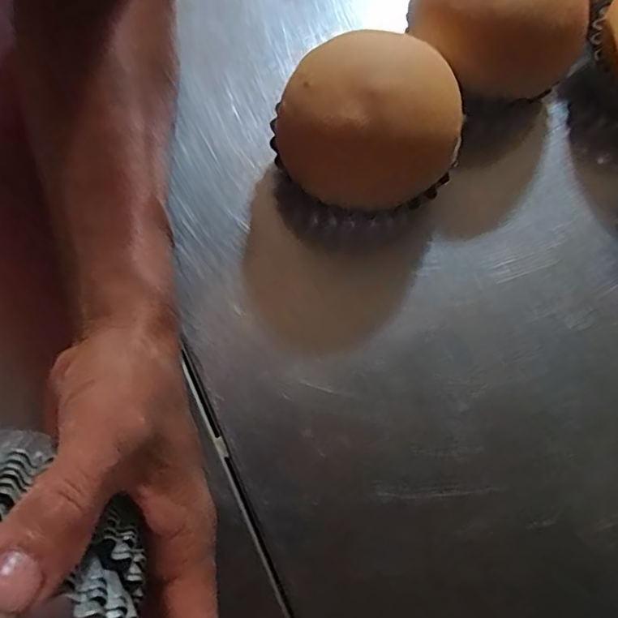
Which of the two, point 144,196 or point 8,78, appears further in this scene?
point 8,78

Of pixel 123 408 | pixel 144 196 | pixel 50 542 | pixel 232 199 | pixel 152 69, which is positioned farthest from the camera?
pixel 232 199

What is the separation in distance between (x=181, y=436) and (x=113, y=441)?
0.041 metres

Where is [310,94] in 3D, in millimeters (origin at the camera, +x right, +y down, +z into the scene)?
(1, -107, 270)

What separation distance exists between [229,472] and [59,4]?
0.262 m

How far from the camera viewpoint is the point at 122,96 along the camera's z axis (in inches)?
10.23

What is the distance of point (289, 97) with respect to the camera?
0.908 ft

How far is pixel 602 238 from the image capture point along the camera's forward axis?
1.003ft

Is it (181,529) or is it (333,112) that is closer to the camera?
(181,529)

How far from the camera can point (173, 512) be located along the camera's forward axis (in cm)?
20.2

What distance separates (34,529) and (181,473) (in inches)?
2.55

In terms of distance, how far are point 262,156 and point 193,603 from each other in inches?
9.27

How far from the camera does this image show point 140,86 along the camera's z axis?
26.8cm

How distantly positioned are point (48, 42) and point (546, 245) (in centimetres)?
30.0

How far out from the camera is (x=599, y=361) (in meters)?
0.307

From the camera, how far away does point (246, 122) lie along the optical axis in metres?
0.329

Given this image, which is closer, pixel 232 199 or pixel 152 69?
pixel 152 69

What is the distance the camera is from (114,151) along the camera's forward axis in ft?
0.825

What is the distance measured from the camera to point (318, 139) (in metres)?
0.268

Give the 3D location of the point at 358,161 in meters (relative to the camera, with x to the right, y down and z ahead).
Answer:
(0.024, -0.070, 0.258)

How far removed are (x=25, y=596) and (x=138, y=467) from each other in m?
0.058

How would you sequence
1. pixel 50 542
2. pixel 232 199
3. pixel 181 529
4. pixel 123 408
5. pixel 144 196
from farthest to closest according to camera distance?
pixel 232 199
pixel 144 196
pixel 181 529
pixel 123 408
pixel 50 542

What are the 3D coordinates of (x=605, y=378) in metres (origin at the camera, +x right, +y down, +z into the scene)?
(0.167, 0.039, 0.305)
